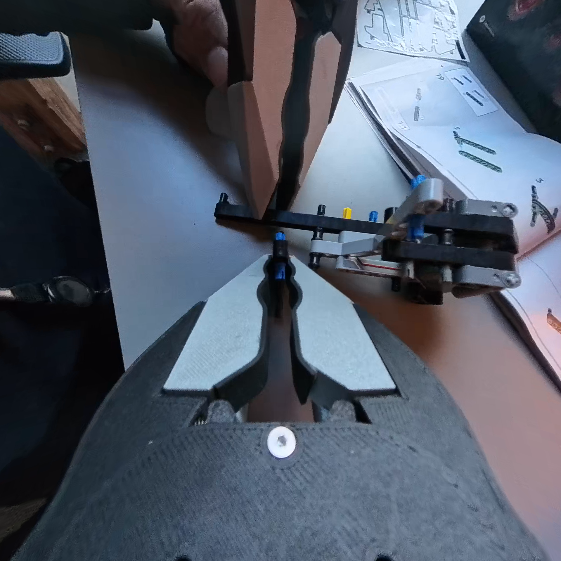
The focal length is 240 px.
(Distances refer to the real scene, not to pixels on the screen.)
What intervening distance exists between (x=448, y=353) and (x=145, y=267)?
7.93 inches

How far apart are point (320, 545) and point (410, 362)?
0.166 ft

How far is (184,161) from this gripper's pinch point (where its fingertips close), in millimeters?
95

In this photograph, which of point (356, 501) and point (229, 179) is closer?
point (356, 501)

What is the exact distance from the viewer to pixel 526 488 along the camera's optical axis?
14.3 centimetres

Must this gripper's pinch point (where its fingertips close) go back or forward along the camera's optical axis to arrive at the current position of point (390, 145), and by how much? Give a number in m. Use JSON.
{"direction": "forward", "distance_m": 0.038}

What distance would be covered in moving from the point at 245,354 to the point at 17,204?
0.204m

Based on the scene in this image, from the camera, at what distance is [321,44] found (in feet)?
0.404

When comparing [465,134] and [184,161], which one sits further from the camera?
[465,134]

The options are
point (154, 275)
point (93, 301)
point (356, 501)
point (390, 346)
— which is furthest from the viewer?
point (93, 301)

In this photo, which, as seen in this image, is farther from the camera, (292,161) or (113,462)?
(292,161)

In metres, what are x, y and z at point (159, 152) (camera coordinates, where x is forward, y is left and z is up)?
(0.161, 0.083, 0.087)

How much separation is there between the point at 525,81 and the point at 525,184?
0.435ft

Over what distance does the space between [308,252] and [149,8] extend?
7.67 inches

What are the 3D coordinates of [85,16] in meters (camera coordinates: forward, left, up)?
(0.165, 0.137, 0.185)

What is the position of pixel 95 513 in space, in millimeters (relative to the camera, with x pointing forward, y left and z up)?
(40, 32, -40)

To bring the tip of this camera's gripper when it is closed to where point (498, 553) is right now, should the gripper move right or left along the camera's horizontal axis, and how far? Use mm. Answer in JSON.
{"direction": "right", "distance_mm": 35}

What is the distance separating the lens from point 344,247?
13.6 cm

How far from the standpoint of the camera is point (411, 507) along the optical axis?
4.1 cm

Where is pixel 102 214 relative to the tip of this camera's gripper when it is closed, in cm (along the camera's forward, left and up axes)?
(-0.7, 11.0, 2.7)

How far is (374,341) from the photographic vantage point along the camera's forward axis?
0.259ft

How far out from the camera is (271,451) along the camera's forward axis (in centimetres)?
4.9

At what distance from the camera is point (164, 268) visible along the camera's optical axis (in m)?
0.144

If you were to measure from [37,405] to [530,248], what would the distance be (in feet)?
1.183

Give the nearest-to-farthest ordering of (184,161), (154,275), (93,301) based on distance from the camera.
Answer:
(154,275) < (184,161) < (93,301)

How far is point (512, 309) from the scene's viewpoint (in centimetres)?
16.4

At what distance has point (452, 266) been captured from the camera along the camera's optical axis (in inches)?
4.19
